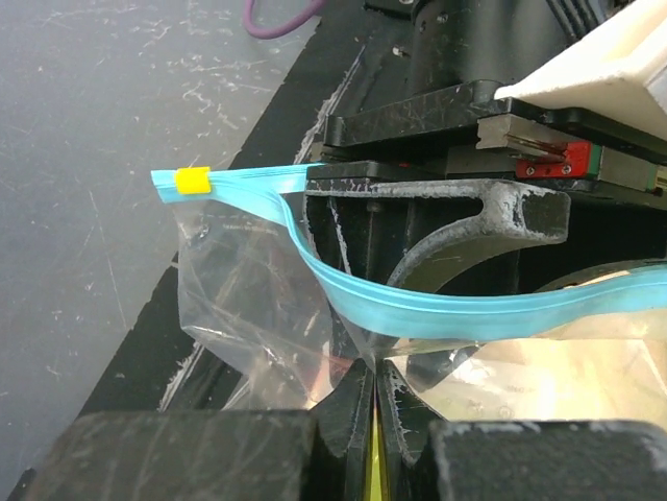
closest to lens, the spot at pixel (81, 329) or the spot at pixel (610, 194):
The spot at pixel (610, 194)
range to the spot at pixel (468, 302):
10.5 cm
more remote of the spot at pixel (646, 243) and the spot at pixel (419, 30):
The spot at pixel (419, 30)
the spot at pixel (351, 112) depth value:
33.8 cm
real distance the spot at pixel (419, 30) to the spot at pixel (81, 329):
29.0 cm
